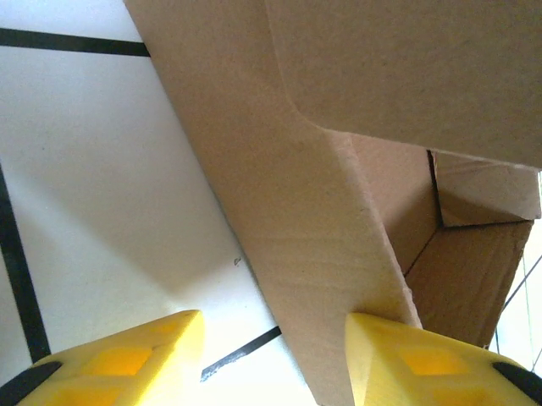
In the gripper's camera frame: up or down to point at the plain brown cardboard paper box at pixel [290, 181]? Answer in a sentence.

It has to go up to point at the plain brown cardboard paper box at pixel [290, 181].

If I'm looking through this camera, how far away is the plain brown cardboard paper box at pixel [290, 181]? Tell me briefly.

Maybe 8 cm.

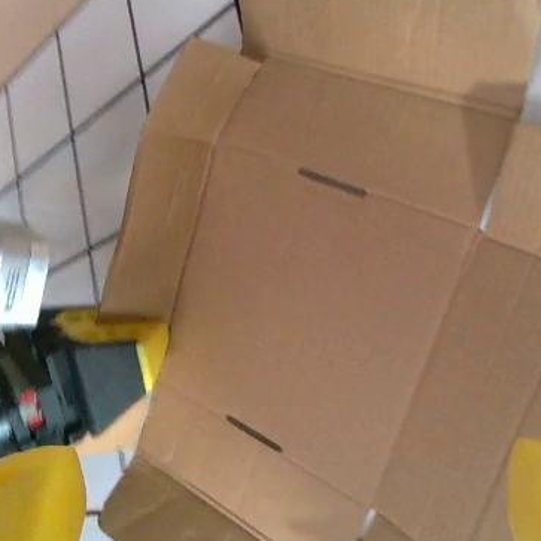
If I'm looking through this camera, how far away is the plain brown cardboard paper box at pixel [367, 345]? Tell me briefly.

Maybe 30 cm.

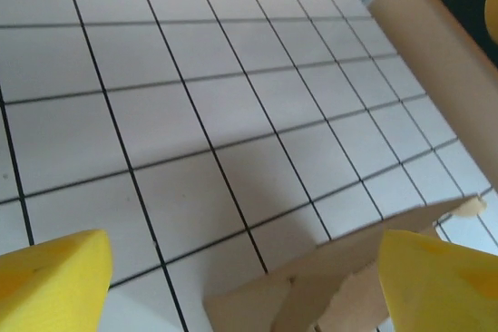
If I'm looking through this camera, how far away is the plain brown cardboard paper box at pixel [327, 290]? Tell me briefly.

Maybe 19 cm.

